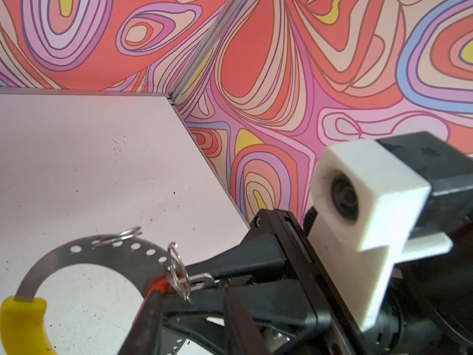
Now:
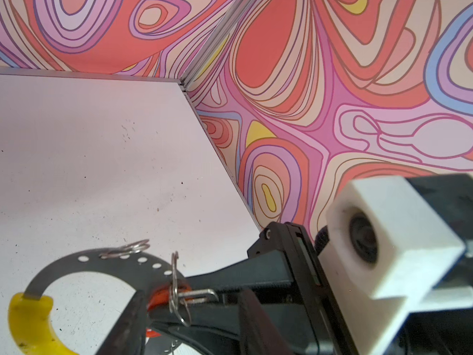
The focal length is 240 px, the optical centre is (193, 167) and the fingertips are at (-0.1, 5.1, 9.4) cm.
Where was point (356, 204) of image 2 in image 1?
[334, 166]
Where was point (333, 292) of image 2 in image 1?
[324, 266]
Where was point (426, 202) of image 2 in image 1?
[394, 155]
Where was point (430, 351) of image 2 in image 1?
[421, 319]
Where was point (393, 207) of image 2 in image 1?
[366, 163]
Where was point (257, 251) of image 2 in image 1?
[249, 237]
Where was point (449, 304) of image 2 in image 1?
[427, 251]
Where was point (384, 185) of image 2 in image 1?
[357, 147]
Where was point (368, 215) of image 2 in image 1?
[345, 172]
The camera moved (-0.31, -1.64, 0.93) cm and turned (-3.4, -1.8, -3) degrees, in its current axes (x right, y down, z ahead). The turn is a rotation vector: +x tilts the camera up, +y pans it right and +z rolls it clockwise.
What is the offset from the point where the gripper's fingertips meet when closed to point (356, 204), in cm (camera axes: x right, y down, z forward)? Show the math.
Same point in image 1: (334, 166)
Lens distortion: small
Without the rotation = (334, 166) rotated by (3.4, 1.8, 3) degrees = (345, 159)
Parallax in y = 159 − 204 = -45 px
Pixels from centre = 159 − 167 = -8 px
Depth = (focal length × move down − pixels from centre × move ahead) / parallax = (240 × (-1.64) − (-8) × 0.93) / (-45) = (-393.6 − (-7.44)) / (-45) = -386.16 / (-45) = 8.6 cm
Right of the camera = (x − centre x) × depth / focal length = (356 − 193) × 8.6 / 240 = 5.8 cm
Down from the camera = (y − centre y) × depth / focal length = (204 − 167) × 8.6 / 240 = 1.3 cm
From the fingertips = (right, down, depth) − fingertips = (5.8, 1.3, 8.6) − (-0.1, 5.1, 9.4) = (5.9, -3.8, -0.8) cm
Between the fingers? no
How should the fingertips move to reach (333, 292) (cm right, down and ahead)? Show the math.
Same point in image 1: (324, 266)
Lens distortion: small
Without the rotation = (324, 266) rotated by (3.4, 1.8, 3) degrees = (326, 258)
Parallax in y = 258 − 292 = -34 px
Pixels from centre = 258 − 167 = 91 px
Depth = (focal length × move down − pixels from centre × move ahead) / parallax = (240 × (-1.64) − 91 × 0.93) / (-34) = (-393.6 − 84.63) / (-34) = -478.23 / (-34) = 14.1 cm
Right of the camera ≈ 8.2 cm
Down from the camera ≈ 6.8 cm
From the fingertips = (right, down, depth) − fingertips = (8.2, 6.8, 14.1) − (-0.1, 5.1, 9.4) = (8.3, 1.7, 4.7) cm
Between the fingers? no
